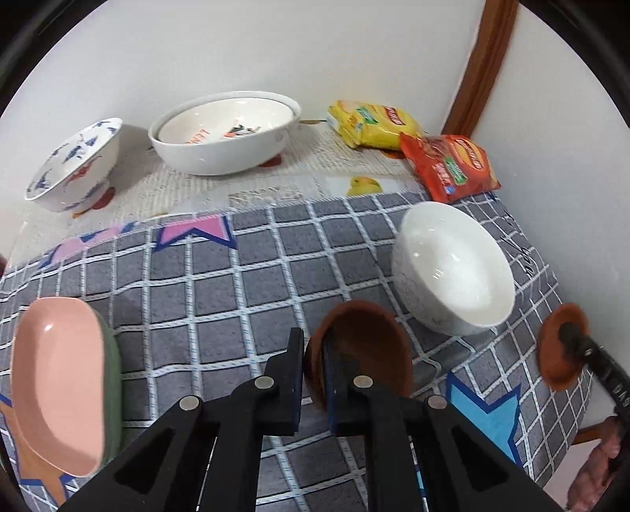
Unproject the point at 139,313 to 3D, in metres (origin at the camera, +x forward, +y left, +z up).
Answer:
(0.164, 0.143, -0.033)

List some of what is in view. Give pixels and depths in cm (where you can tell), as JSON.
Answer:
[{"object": "brown bowl", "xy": [362, 351], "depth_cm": 13.2}, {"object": "blue-patterned bowl", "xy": [73, 165]}, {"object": "checked cloth", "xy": [221, 303], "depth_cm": 18.2}, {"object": "pink plate", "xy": [59, 390]}, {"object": "wide white bowl", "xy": [225, 133], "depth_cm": 30.4}, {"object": "big white bowl", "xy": [453, 271], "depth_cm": 20.9}]

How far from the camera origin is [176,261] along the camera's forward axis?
0.193 m

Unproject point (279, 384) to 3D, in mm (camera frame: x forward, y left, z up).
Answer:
(78, 11, -38)

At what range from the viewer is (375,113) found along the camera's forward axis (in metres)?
0.321

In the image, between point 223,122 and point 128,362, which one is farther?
point 223,122

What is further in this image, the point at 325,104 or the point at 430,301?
the point at 325,104

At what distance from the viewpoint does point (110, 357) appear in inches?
4.59

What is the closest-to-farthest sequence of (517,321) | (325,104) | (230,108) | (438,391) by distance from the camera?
(438,391) < (517,321) < (230,108) < (325,104)

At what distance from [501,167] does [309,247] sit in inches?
20.89

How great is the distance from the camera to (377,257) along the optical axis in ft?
0.735

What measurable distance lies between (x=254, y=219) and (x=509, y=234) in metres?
0.369

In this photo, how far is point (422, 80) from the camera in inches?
13.91

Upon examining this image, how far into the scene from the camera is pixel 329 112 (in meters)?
0.344

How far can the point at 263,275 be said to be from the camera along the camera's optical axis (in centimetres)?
20.0

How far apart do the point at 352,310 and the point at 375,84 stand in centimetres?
46.2

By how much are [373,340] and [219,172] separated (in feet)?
0.749

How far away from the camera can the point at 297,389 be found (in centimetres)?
7.6
